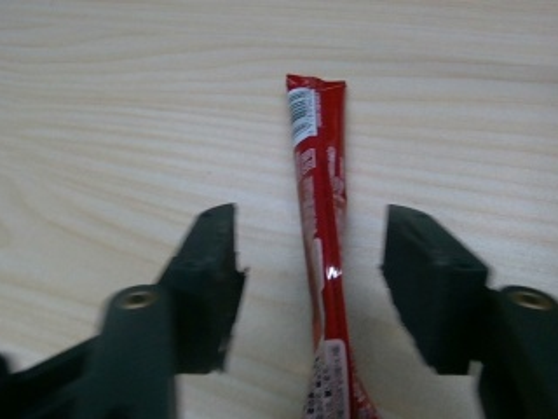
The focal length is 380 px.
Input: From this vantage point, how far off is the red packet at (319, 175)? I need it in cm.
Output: 11.9
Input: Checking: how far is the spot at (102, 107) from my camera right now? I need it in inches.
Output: 7.8
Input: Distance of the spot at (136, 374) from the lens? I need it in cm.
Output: 5.1
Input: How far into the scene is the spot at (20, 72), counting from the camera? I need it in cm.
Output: 22.7
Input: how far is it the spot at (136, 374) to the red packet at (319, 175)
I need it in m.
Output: 0.083
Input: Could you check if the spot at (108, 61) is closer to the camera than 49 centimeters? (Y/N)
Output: Y
